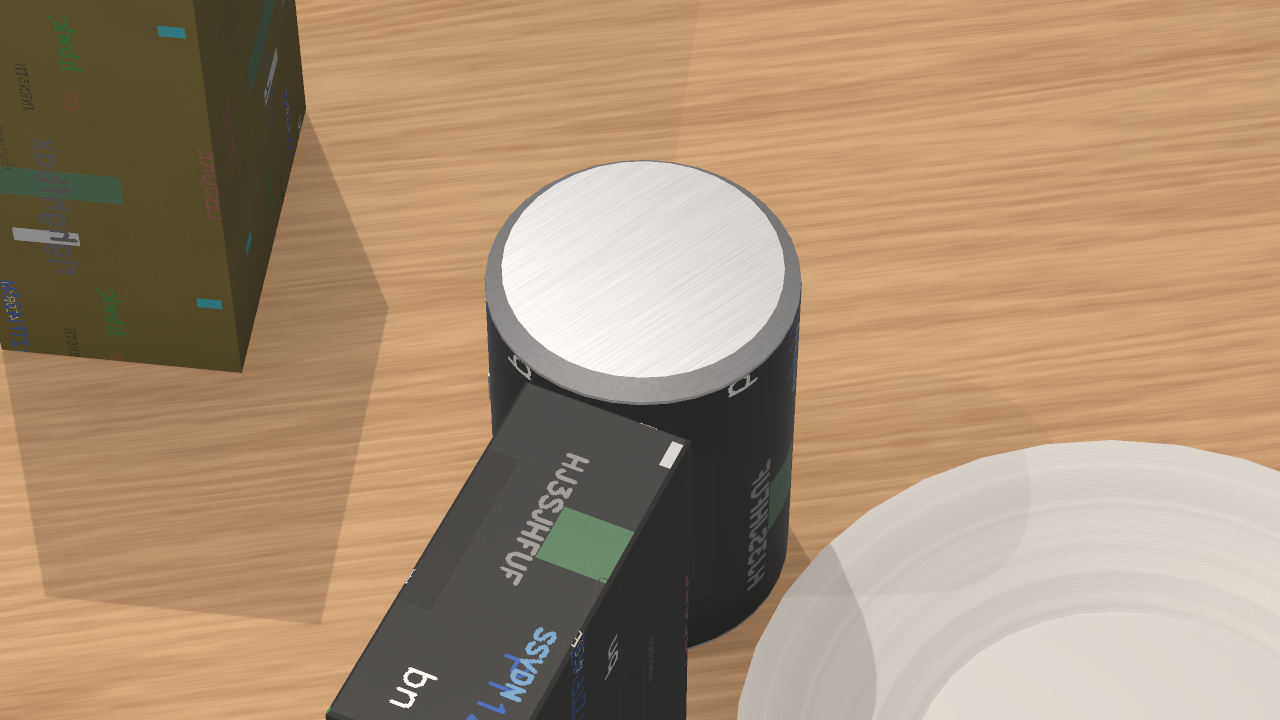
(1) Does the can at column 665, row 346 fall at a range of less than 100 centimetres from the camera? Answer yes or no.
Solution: yes
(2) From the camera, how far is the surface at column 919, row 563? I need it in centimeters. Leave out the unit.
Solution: 93.2
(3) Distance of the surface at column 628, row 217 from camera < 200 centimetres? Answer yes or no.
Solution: yes
